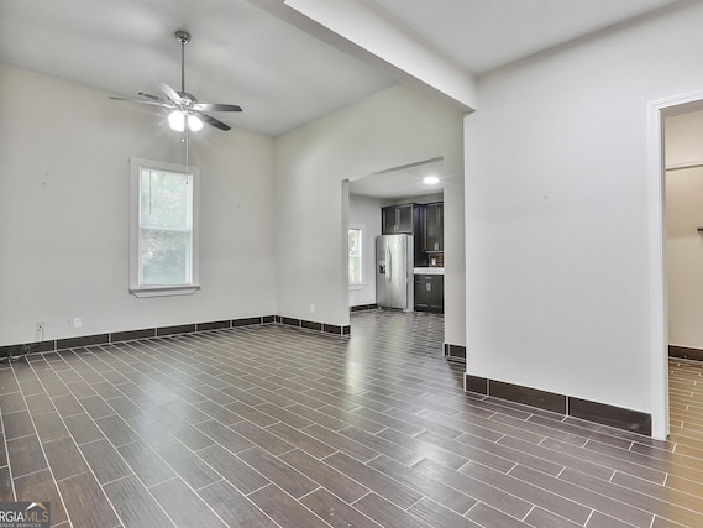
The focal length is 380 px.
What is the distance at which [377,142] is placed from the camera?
4756 mm

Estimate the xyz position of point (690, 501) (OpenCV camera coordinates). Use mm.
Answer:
(1518, 1064, 1634)

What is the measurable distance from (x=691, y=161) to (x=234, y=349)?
5292 mm

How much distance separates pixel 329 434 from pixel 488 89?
9.25 ft

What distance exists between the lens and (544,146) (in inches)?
106

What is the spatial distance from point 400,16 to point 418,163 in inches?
82.2

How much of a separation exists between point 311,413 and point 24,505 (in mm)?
1521

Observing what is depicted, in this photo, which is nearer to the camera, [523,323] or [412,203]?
[523,323]

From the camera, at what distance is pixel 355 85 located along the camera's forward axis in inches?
178

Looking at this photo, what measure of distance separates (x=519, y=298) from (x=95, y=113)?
531cm

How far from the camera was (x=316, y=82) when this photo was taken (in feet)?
14.6

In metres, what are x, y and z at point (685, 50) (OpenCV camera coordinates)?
(1.97, -1.26, 2.16)

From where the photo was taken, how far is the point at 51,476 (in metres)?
1.96

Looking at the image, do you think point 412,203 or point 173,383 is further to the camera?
point 412,203

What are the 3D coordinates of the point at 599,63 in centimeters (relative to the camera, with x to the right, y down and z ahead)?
(165, -133, 245)

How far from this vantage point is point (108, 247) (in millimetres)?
4919

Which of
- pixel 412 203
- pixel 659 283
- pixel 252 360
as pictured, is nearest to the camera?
pixel 659 283

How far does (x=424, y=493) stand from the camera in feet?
5.75

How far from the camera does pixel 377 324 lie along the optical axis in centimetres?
654

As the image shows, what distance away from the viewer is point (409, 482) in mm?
1843

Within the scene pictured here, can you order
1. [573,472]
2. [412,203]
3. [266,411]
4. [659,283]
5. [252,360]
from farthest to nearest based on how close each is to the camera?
[412,203] → [252,360] → [266,411] → [659,283] → [573,472]

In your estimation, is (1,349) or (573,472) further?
(1,349)

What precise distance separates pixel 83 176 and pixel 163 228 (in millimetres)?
1074
